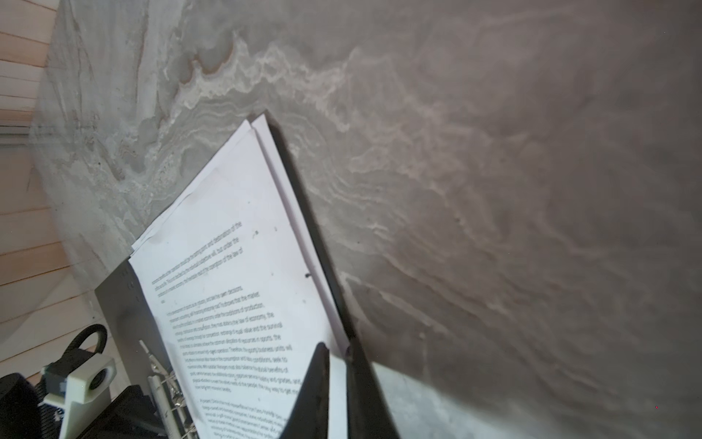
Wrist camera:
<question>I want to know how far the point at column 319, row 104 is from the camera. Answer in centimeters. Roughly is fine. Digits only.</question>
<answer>8</answer>
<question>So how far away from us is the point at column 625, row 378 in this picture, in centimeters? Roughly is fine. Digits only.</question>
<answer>5</answer>
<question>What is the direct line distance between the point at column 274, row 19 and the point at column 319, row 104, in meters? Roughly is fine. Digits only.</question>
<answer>0.03</answer>
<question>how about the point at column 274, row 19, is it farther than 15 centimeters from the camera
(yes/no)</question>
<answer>no</answer>
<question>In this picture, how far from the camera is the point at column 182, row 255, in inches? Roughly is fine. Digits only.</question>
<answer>7</answer>
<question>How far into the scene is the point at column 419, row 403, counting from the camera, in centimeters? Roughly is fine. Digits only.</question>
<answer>9</answer>
